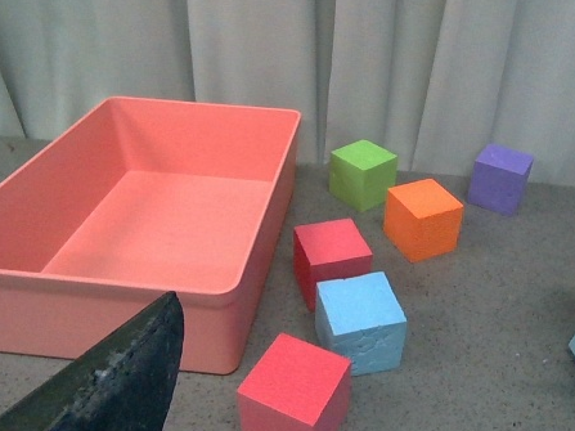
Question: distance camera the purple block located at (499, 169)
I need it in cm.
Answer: Roughly 62.1 centimetres.

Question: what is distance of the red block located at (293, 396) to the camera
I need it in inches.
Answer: I'd say 13.3 inches.

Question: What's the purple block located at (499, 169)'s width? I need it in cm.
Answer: Close to 6.3 centimetres.

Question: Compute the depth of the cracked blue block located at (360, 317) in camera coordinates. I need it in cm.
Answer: Close to 40.5 centimetres.

